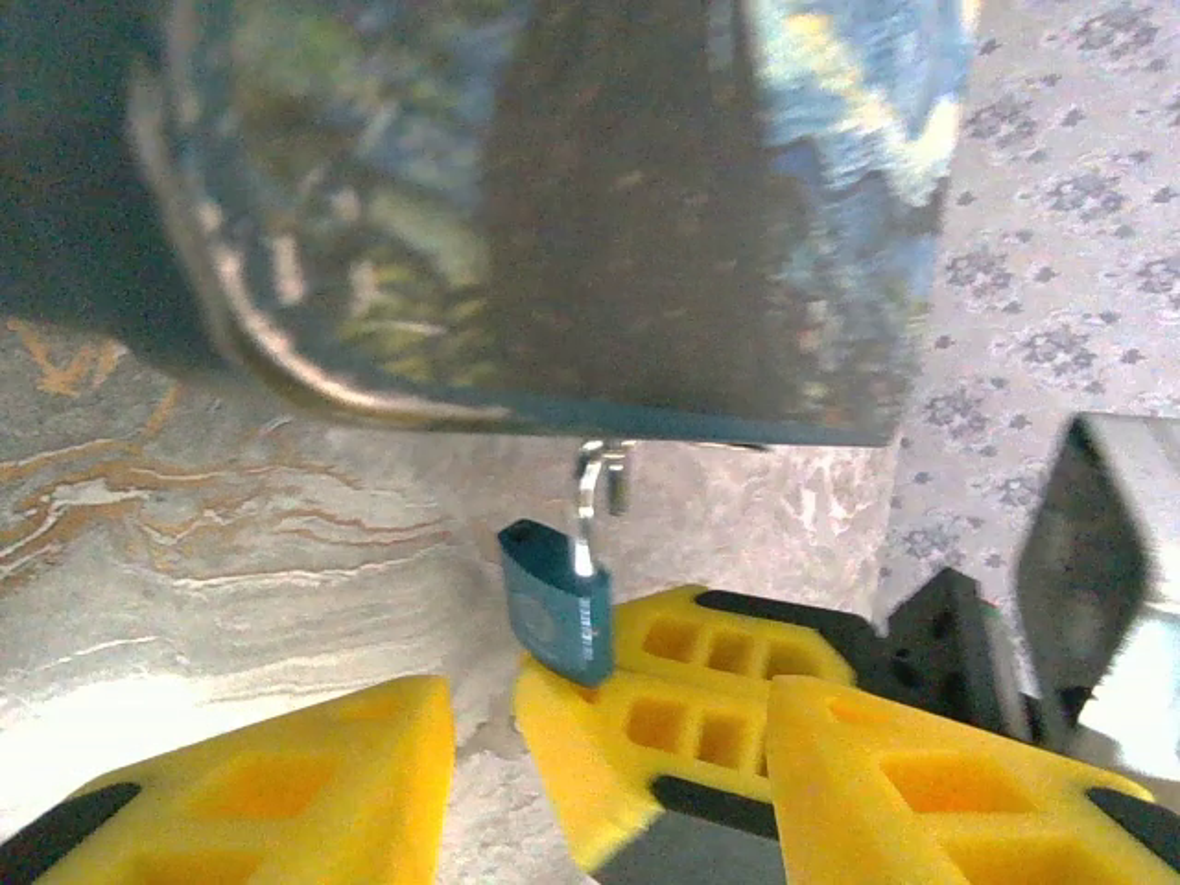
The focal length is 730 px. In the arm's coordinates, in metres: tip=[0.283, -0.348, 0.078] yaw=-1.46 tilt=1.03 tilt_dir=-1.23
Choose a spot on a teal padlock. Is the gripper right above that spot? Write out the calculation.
Teal padlock: pixel (555, 576)
Going straight down, the gripper lands at: (296, 597)
Offset right in the picture ≈ 0.026 m
Offset up in the picture ≈ 0.003 m
Picture right, in the arm's axes = (cos(yaw), sin(yaw)) = (cos(-1.46), sin(-1.46)) = (0.111, -0.994)
Picture up, in the arm's axes = (-sin(yaw), cos(yaw)) = (0.994, 0.111)
Move = offset right * picture right + offset up * picture up = 0.026 * (0.111, -0.994) + 0.003 * (0.994, 0.111) = (0.006, -0.026) m
Goal = tip + move = (0.283, -0.348) + (0.006, -0.026) = (0.289, -0.374) m
Length of the move = sqrt(0.006^2 + (-0.026)^2) = 0.027 m
Lined up (within 0.02 m)? 0.027 >= 0.02, so no
